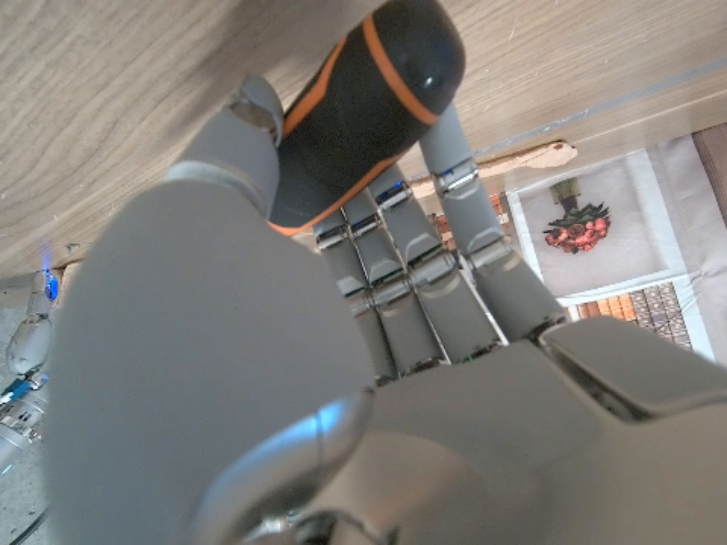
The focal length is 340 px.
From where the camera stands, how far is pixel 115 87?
0.167m

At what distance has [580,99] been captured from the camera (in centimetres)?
28.8

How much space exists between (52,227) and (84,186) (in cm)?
10.6

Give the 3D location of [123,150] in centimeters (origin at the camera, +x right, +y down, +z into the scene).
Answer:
(-15.3, -7.1, 22.2)

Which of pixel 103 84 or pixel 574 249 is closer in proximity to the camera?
pixel 103 84

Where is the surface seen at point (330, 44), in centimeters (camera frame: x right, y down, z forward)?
(-1.6, -10.2, 16.8)

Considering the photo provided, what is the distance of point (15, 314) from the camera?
702 mm

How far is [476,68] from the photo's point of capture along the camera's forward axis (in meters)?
0.212

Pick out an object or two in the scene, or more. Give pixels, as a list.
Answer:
- screwdriver (361, 112)

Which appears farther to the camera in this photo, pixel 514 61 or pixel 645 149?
pixel 645 149

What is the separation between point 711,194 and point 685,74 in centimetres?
28.8

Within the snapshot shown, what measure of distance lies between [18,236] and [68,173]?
0.522 feet

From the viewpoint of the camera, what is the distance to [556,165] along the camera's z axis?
1.620 ft

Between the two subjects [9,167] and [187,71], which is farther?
[9,167]

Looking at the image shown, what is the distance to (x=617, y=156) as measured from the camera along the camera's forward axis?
20.27 inches

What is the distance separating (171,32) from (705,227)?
2.152ft

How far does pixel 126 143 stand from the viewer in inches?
8.43

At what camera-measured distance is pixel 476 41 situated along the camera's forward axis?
18.7 centimetres
